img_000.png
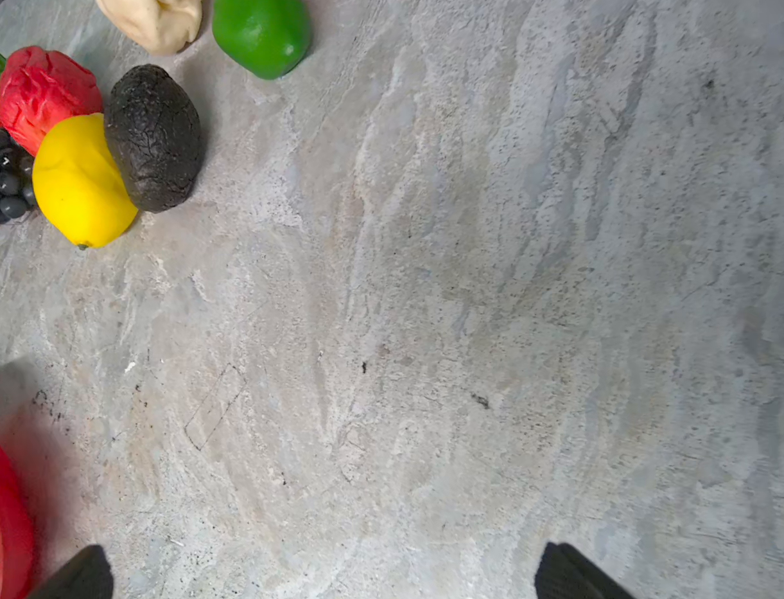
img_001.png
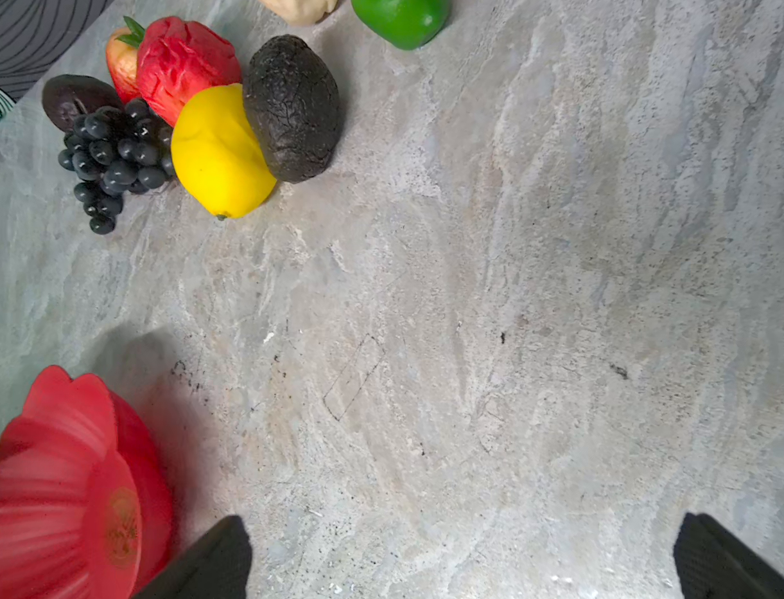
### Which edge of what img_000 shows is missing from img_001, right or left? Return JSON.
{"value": "right"}

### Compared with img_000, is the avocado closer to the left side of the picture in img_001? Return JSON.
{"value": "no"}

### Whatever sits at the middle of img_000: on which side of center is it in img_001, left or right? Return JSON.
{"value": "right"}

